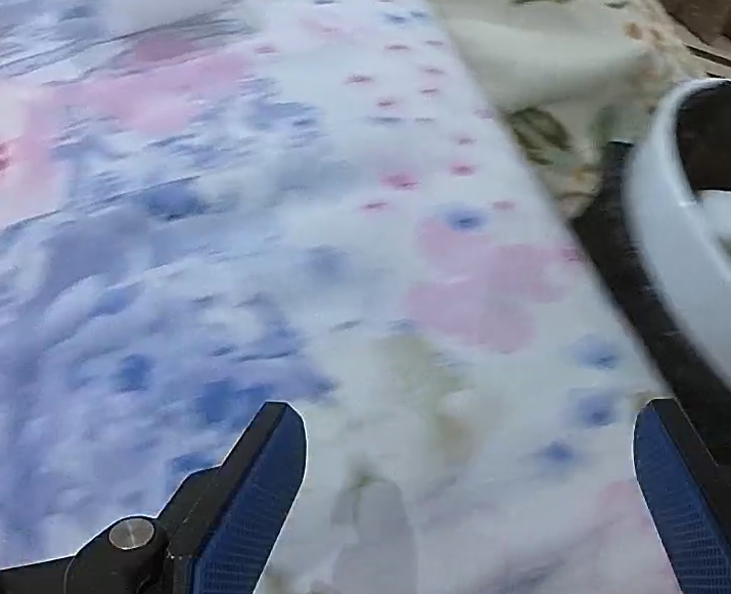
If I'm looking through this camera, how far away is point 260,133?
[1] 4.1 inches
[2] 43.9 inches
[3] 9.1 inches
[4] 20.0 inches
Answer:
[3]
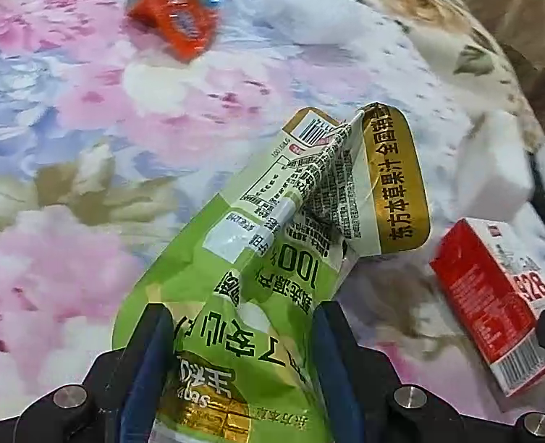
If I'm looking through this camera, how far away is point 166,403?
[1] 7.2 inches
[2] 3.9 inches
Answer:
[2]
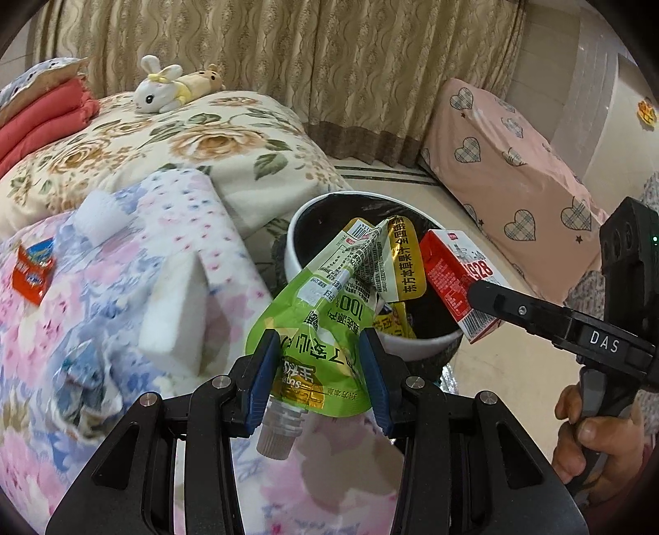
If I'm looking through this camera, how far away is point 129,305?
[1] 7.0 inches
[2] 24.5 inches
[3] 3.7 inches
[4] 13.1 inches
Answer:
[1]
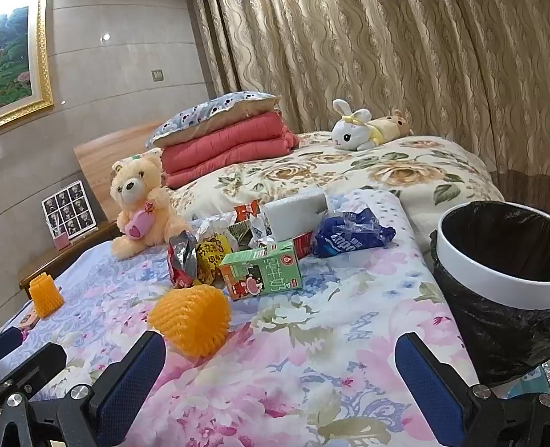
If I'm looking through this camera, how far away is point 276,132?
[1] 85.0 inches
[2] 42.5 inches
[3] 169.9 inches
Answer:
[2]
